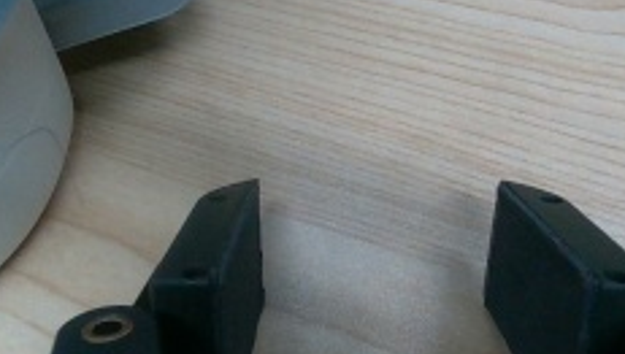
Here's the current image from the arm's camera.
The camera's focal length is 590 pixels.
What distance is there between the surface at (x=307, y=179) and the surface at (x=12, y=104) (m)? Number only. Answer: 0.057
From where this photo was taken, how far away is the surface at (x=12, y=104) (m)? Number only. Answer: 0.100
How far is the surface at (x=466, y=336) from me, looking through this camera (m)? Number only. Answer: 0.106
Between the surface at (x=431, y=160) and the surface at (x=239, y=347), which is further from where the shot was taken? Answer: surface at (x=431, y=160)
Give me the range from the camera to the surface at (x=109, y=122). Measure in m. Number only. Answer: 0.136
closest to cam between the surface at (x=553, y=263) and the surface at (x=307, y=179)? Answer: surface at (x=553, y=263)
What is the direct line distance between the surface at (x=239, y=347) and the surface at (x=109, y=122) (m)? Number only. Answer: 0.077
